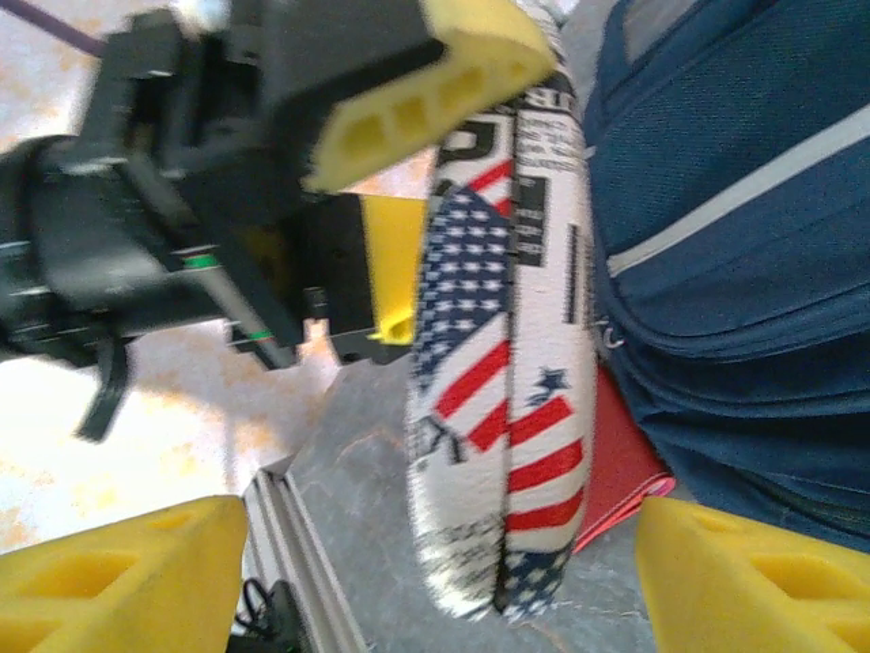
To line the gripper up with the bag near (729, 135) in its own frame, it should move 12.4 cm right and 4.5 cm up.
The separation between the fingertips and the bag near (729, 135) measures 21.6 cm.
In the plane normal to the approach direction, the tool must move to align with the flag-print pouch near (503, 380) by 1.0 cm right and 2.6 cm up.
